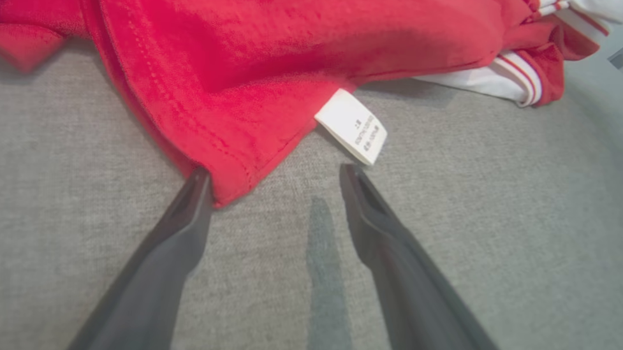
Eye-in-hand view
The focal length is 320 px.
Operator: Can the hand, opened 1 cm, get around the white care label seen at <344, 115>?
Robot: No
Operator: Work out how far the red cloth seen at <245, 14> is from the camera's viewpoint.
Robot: 11.6 cm
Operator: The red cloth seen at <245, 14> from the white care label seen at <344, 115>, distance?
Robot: 5.8 cm
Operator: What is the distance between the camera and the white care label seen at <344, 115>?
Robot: 13.7 cm
